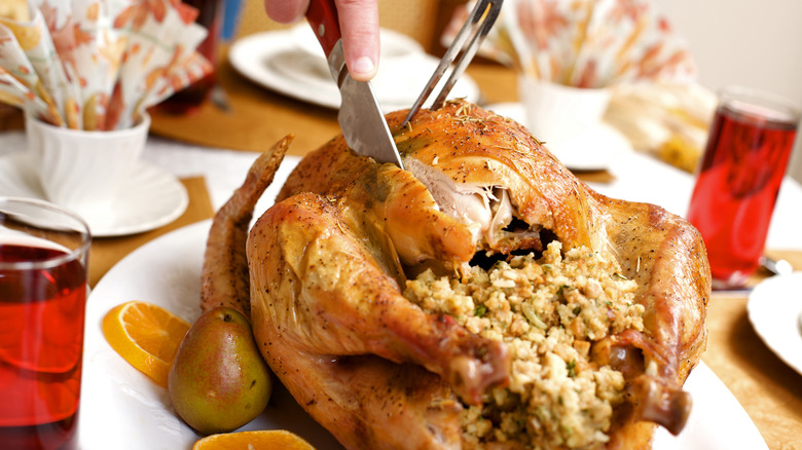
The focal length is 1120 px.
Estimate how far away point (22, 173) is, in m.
0.869
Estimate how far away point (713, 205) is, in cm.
91.0
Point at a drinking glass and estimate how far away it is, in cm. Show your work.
Pixel: (741, 179)
Endpoints: (721, 288), (758, 90)
Apparent span = sqrt((758 - 721)^2 + (288 - 90)^2) = 201 px
Actual span ≈ 16.0 cm
Distance = focal length * actual span / apparent span = 1120 * 16.0 / 201 = 89.2 cm
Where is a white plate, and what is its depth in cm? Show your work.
Pixel: (315, 76)
Endpoints: (228, 58), (477, 86)
Apparent span = sqrt((477 - 228)^2 + (86 - 58)^2) = 251 px
Actual span ≈ 26.0 cm
Distance = focal length * actual span / apparent span = 1120 * 26.0 / 251 = 116.0 cm
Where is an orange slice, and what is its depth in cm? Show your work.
Pixel: (145, 337)
Endpoints: (112, 308), (172, 360)
Apparent span = sqrt((172 - 112)^2 + (360 - 308)^2) = 79 px
Actual span ≈ 4.8 cm
Distance = focal length * actual span / apparent span = 1120 * 4.8 / 79 = 68.1 cm
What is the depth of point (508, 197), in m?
0.671
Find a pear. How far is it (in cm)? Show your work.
Pixel: (219, 374)
Endpoints: (215, 433), (223, 307)
Apparent span = sqrt((223 - 215)^2 + (433 - 307)^2) = 126 px
Actual span ≈ 7.2 cm
Distance = focal length * actual span / apparent span = 1120 * 7.2 / 126 = 64.0 cm
